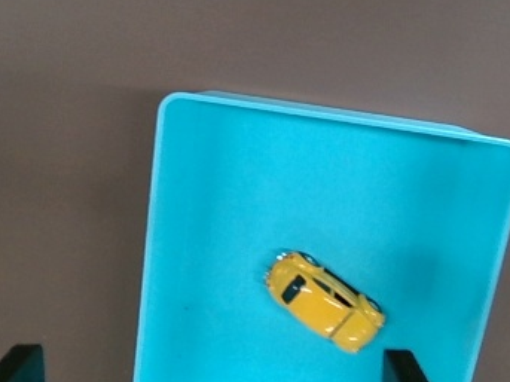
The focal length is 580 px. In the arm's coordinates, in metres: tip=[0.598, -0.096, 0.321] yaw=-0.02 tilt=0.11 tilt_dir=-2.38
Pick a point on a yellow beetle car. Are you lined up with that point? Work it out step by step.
Yellow beetle car: pixel (304, 287)
Where the gripper would land: (270, 148)
Offset right in the image ≈ 0.028 m
Offset up in the image ≈ -0.110 m
Image right, in the arm's axes = (cos(yaw), sin(yaw)) = (cos(-0.02), sin(-0.02)) = (1.000, -0.020)
Image up, in the arm's axes = (-sin(yaw), cos(yaw)) = (0.020, 1.000)
Move = offset right * image right + offset up * image up = 0.028 * (1.000, -0.020) + (-0.110) * (0.020, 1.000) = (0.026, -0.111) m
Goal = tip + move = (0.598, -0.096) + (0.026, -0.111) = (0.624, -0.207) m
Length of the move = sqrt(0.026^2 + (-0.111)^2) = 0.114 m
Lined up (within 0.02 m)? 0.114 >= 0.02, so no
